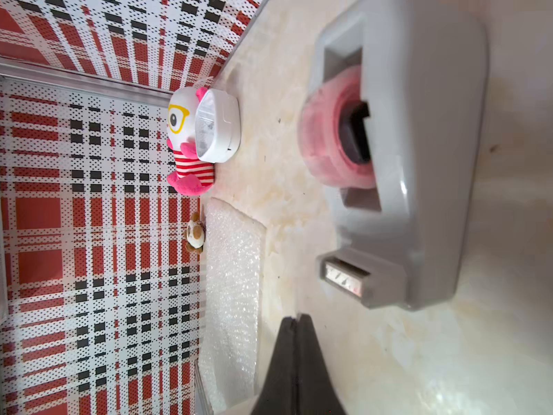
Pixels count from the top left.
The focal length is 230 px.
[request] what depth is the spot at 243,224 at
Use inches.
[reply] 12.4 in
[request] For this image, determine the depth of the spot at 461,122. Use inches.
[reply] 3.2 in
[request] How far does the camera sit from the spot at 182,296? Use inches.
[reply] 28.9 in
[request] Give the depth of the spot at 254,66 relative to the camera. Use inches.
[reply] 12.0 in
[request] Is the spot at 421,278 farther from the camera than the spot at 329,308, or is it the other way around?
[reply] the spot at 329,308
